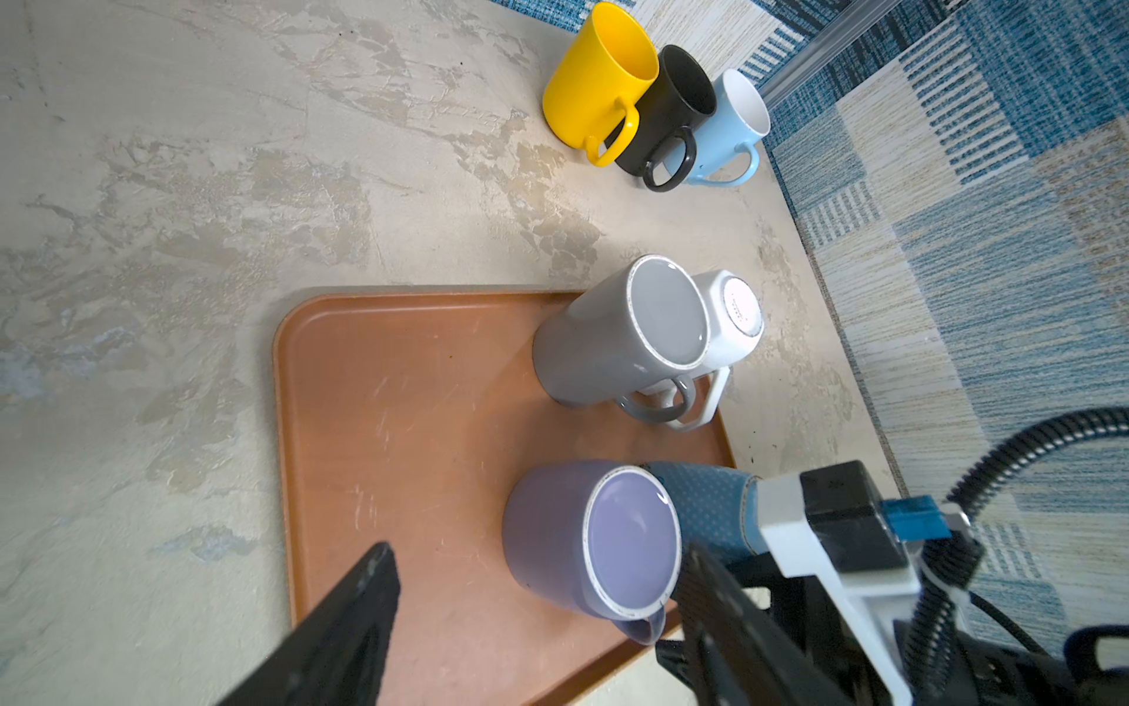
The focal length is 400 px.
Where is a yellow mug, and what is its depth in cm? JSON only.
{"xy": [609, 65], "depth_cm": 34.7}
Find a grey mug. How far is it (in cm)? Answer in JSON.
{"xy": [629, 336], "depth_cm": 23.8}
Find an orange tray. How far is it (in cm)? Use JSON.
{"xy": [417, 413], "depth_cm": 27.0}
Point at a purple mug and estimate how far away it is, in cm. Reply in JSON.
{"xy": [590, 523], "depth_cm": 21.3}
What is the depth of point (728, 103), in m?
0.427
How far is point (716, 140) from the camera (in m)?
0.455
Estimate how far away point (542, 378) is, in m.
0.322
